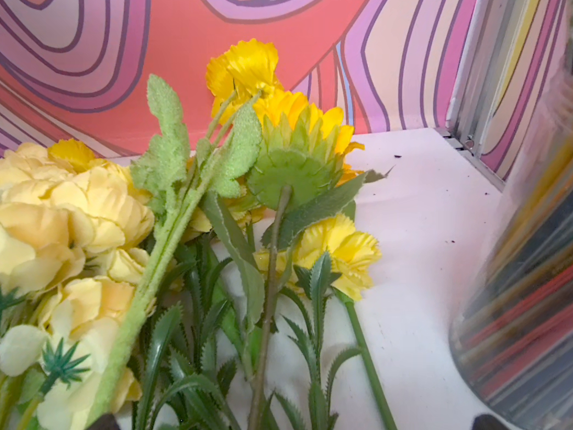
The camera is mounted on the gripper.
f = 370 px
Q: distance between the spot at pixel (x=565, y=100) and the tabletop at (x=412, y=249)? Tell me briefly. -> Somewhere around 16.8 cm.
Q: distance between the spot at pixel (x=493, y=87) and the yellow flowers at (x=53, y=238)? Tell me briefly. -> Somewhere around 43.7 cm.
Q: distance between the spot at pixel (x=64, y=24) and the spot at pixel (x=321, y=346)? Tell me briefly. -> Somewhere around 38.0 cm.
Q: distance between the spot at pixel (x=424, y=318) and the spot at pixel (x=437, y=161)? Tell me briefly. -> Somewhere around 20.2 cm.
